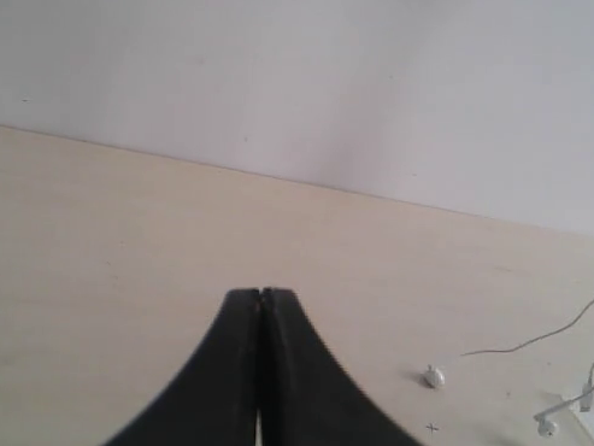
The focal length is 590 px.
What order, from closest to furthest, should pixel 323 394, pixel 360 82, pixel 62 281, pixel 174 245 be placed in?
pixel 323 394 → pixel 62 281 → pixel 174 245 → pixel 360 82

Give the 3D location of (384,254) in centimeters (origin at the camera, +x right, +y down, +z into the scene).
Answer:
(9.8, 3.5, 67.9)

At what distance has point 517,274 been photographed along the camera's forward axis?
2.469 feet

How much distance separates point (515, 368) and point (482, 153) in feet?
1.176

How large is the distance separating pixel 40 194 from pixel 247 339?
1.676 ft

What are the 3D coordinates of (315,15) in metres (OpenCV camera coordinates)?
(0.021, -0.236, 0.661)

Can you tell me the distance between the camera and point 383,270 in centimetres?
64.4

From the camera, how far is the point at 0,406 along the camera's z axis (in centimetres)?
34.7

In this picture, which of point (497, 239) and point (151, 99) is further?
point (497, 239)

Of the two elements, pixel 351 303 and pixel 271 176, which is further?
pixel 271 176

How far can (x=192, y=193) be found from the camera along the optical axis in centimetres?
65.1

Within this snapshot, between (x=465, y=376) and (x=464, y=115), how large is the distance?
388 millimetres

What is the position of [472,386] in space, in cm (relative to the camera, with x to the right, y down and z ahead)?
(14.5, 13.5, 52.1)

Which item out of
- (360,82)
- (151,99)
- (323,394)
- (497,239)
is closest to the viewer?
(323,394)

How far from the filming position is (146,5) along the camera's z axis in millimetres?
604

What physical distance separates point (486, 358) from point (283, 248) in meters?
0.212

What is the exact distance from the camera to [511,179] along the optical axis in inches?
34.55

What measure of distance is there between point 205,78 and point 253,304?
0.593 metres

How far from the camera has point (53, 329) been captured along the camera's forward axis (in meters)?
0.411

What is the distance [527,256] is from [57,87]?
62.4 cm

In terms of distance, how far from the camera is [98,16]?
0.597m

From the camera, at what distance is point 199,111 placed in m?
0.686

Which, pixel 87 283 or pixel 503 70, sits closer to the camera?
pixel 87 283
